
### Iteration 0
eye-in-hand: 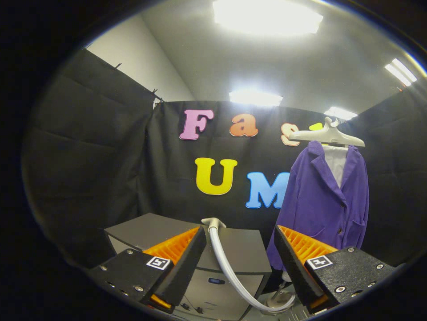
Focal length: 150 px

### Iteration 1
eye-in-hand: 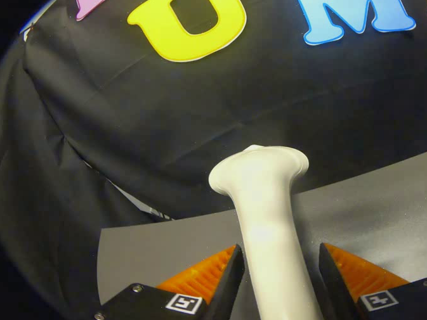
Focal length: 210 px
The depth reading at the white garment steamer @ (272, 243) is 12.5 cm.
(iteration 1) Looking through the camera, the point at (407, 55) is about 32.6 cm away.
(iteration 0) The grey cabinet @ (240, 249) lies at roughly 35.3 cm from the camera.
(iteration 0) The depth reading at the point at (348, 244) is 27.9 cm.
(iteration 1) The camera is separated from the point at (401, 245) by 9.1 cm.
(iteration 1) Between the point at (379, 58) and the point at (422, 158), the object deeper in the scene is the point at (379, 58).
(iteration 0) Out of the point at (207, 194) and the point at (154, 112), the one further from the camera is the point at (154, 112).
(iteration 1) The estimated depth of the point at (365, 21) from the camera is 31.3 cm.
